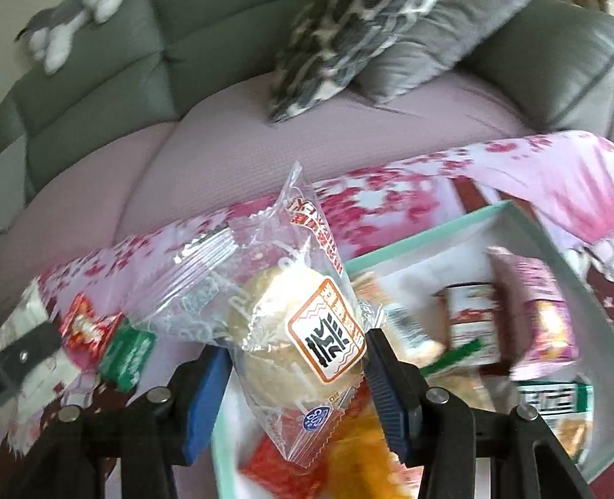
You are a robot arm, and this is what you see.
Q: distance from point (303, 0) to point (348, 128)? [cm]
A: 58.8 cm
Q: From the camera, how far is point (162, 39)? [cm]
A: 79.3 cm
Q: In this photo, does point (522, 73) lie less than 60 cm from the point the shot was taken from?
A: yes
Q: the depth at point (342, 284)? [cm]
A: 11.9 cm
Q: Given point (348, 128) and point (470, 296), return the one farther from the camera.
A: point (348, 128)
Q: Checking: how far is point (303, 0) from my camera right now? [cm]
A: 68.8 cm
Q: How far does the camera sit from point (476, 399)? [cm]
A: 14.3 cm
